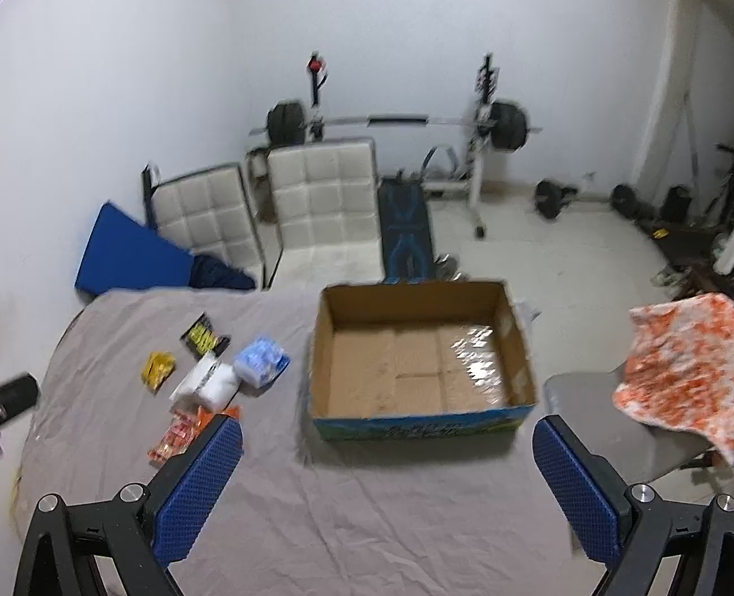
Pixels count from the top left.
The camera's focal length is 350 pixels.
> Find the depth of the surface at (602, 159).
A: 444 centimeters
B: 218 centimeters
B
> I want to know how far the surface at (164, 263) is from the camera.
A: 109 centimeters
B: 265 centimeters
C: 170 centimeters
A
> camera to the surface at (234, 574) distance pls
A: 38 centimeters
B: 73 centimeters
A
> So is the surface at (616, 231) further from the camera than 120 centimeters, would you say?
A: No
B: Yes
B
> The surface at (643, 225) or the surface at (321, 178), farther from camera?
A: the surface at (321, 178)
B: the surface at (643, 225)
B
> distance from camera to the surface at (513, 246)?
A: 379 centimeters
B: 112 centimeters
C: 206 centimeters
C
> For the log: distance between the surface at (234, 574) and the surface at (513, 246)?
A: 216 centimeters
B: 26 centimeters
C: 53 centimeters
D: 107 centimeters
A
